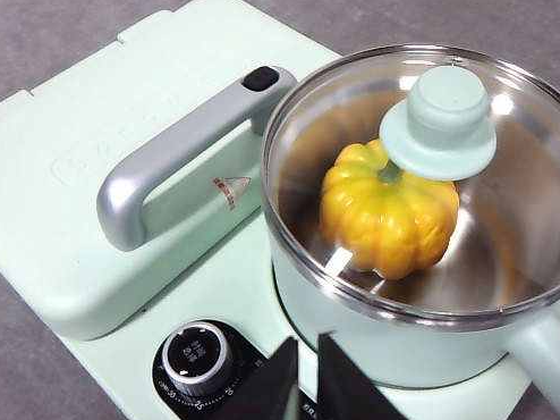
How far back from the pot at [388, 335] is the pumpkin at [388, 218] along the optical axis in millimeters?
about 57 millimetres
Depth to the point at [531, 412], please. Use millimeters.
about 300 millimetres
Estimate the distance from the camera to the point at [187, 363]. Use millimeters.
about 254 millimetres
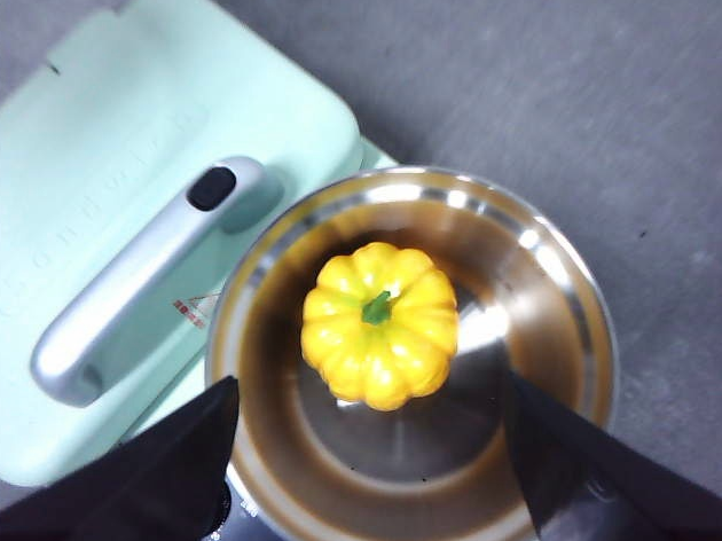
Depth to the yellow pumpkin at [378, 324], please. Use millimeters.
about 235 millimetres
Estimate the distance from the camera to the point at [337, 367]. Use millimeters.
about 237 millimetres
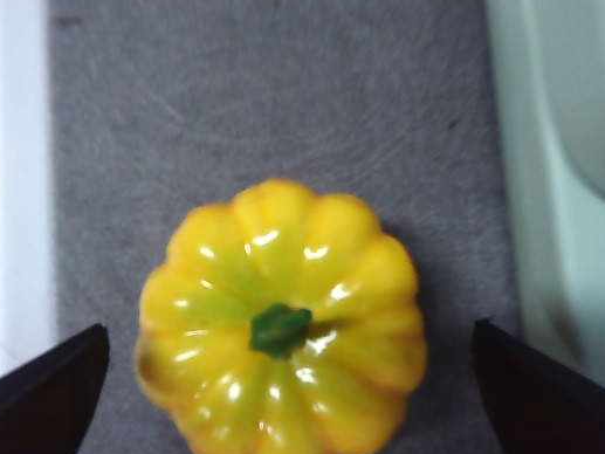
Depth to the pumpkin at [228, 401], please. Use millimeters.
about 119 millimetres
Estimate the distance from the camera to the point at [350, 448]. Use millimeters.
about 121 millimetres
